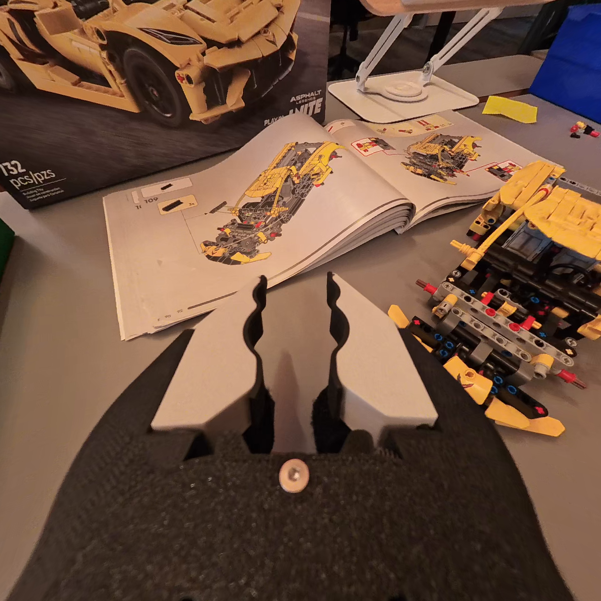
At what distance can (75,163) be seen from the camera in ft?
0.838

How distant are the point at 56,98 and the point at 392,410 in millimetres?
348

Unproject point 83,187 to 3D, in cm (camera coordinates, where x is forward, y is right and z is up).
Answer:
(27.2, -23.4, 12.2)

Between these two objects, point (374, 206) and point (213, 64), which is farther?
point (213, 64)

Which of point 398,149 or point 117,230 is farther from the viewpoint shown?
point 398,149

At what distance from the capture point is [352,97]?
429 mm

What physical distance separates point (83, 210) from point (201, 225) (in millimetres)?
132

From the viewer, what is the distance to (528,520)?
4.7cm

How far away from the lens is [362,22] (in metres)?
2.485

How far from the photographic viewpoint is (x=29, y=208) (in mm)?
260

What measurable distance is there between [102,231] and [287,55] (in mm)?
284

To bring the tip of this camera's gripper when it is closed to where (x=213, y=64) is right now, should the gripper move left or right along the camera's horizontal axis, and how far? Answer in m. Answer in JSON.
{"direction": "left", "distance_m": 0.090}

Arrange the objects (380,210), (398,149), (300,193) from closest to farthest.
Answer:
(380,210)
(300,193)
(398,149)

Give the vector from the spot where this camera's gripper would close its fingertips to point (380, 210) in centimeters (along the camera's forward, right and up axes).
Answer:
(5.8, 6.7, 6.1)

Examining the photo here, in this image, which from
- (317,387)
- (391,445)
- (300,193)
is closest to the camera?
(391,445)

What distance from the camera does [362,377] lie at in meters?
0.075

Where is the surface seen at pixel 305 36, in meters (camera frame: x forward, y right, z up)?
(0.290, 0.006, 0.303)

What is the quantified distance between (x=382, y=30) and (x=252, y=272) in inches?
146.44

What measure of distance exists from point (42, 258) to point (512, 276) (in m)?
0.388

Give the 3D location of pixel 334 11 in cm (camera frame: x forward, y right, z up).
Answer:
(180.8, 24.6, 207.3)

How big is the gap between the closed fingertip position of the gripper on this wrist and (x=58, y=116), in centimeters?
27.6

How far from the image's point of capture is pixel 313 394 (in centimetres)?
17.0

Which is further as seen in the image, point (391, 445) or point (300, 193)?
point (300, 193)

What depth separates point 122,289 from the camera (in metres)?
0.212

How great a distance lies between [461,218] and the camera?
0.882ft

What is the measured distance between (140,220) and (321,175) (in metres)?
0.188

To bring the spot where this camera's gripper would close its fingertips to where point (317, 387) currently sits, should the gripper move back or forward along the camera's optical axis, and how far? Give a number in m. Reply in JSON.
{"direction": "forward", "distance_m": 0.020}
